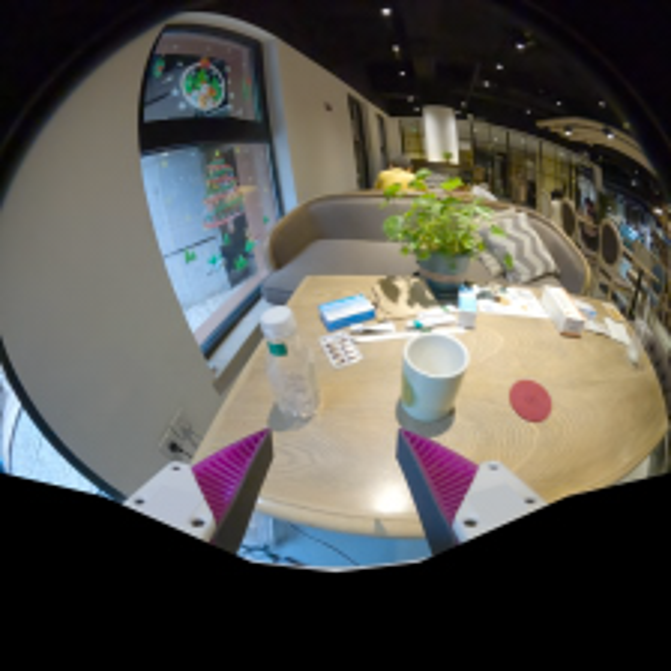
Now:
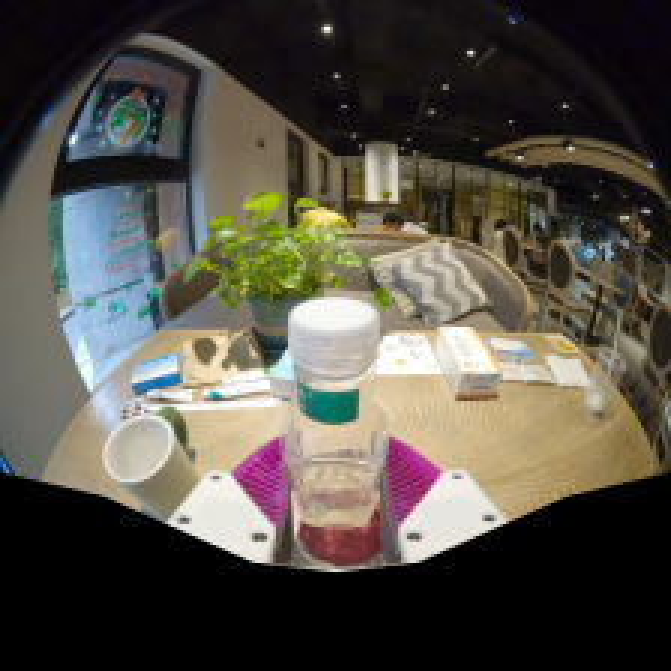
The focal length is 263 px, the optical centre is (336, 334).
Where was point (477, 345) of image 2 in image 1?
[568, 301]
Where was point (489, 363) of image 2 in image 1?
[577, 314]
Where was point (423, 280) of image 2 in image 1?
[507, 244]
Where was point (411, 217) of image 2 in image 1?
[471, 178]
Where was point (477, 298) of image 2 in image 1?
[548, 264]
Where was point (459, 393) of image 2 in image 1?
[563, 331]
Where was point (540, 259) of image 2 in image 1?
[591, 232]
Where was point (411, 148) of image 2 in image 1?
[466, 112]
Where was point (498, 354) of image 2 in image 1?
[579, 310]
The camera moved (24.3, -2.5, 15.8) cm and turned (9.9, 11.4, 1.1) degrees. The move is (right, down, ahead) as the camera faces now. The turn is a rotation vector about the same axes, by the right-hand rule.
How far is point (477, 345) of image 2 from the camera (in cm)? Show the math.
Match in image 1: (568, 301)
Lens distortion: too large to triangulate
Depth by eye ≈ 40.4 cm
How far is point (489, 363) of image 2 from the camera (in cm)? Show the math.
Match in image 1: (577, 314)
Lens distortion: too large to triangulate
Depth by eye ≈ 35.6 cm
